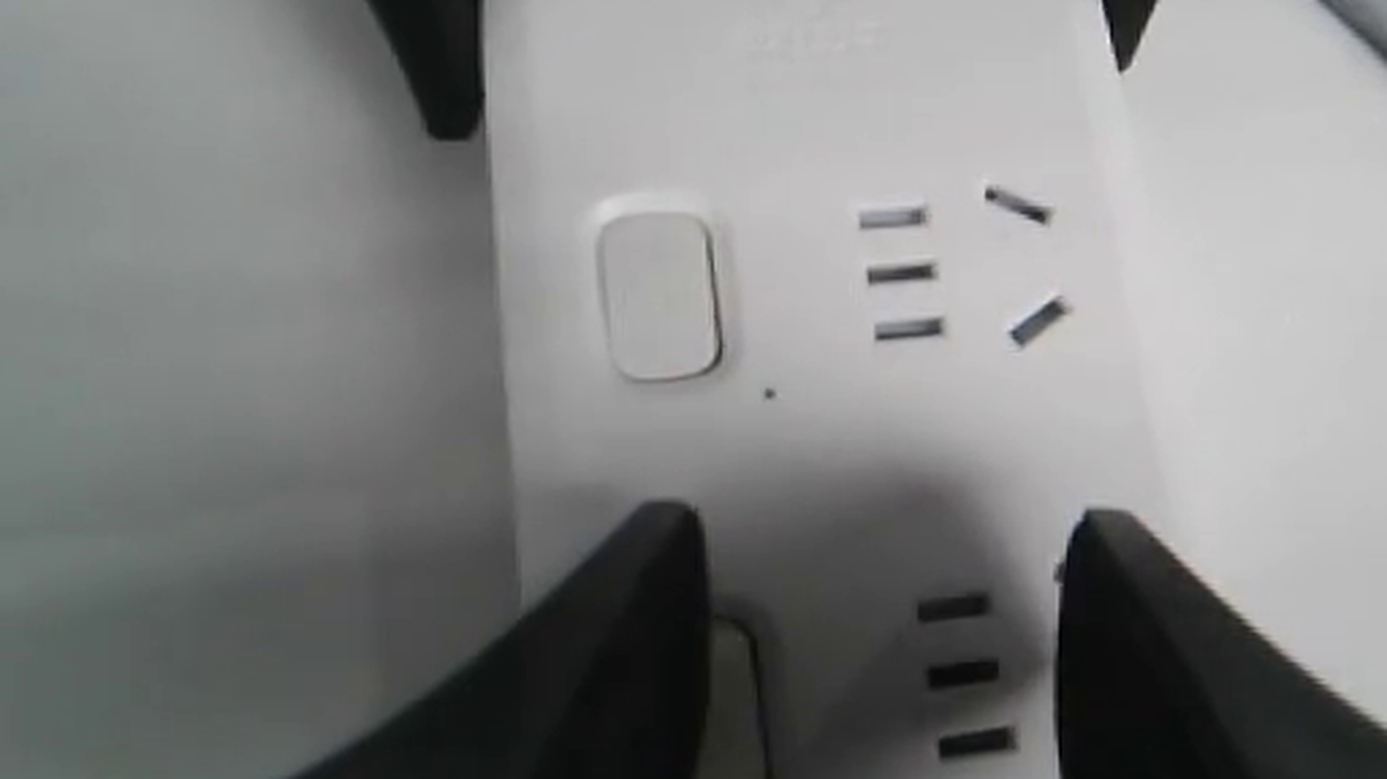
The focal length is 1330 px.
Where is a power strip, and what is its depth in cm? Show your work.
Pixel: (810, 156)
Opposite edges: (513, 459), (1150, 421)
Span in the image = sqrt((1150 - 513)^2 + (459 - 421)^2) = 638 px
True span: about 6.5 cm
Depth = focal length * true span / span in the image = 1330 * 6.5 / 638 = 13.6 cm
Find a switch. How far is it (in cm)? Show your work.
Pixel: (655, 256)
Opposite edges: (650, 212), (667, 379)
Span in the image = sqrt((667 - 650)^2 + (379 - 212)^2) = 168 px
True span: about 1.7 cm
Depth = focal length * true span / span in the image = 1330 * 1.7 / 168 = 13.5 cm
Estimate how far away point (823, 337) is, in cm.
13.7
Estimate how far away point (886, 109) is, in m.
0.145
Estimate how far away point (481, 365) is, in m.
0.157
